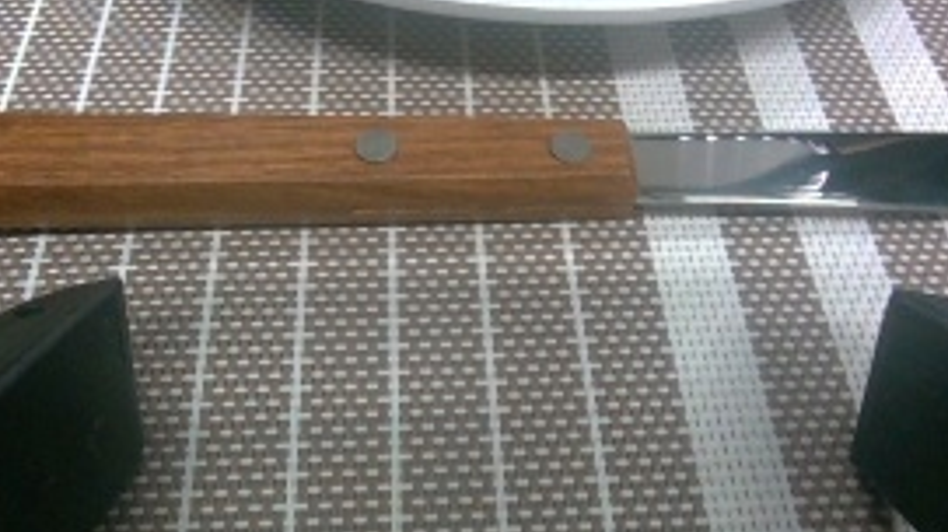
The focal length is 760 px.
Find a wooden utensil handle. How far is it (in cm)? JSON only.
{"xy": [26, 169], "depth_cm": 10.2}
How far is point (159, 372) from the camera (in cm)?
10.0
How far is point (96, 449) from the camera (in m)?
0.08
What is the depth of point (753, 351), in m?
0.10
